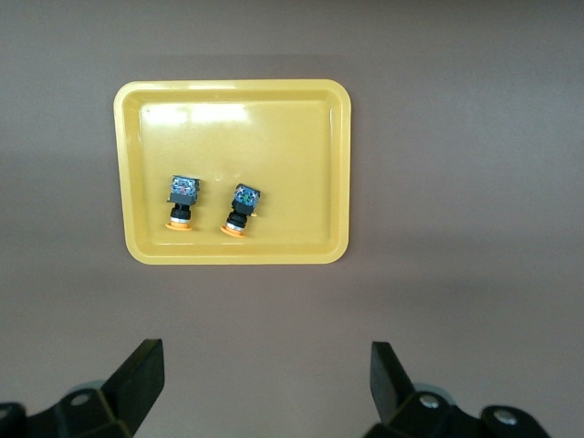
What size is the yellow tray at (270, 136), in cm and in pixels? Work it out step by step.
Physical size ≈ 33.8 cm
Edges: (119, 173), (349, 171)
Size in pixels = √((349 - 119)² + (173 - 171)²) = 230 px
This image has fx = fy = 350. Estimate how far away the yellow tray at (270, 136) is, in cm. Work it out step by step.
Distance = focal length × physical size / size in pixels = 350 × 33.8 / 230 = 51.4 cm
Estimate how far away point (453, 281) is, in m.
0.563
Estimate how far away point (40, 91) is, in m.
0.519
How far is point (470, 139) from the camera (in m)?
0.525
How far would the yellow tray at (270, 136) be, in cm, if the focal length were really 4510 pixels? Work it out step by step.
Distance = focal length × physical size / size in pixels = 4510 × 33.8 / 230 = 662.8 cm
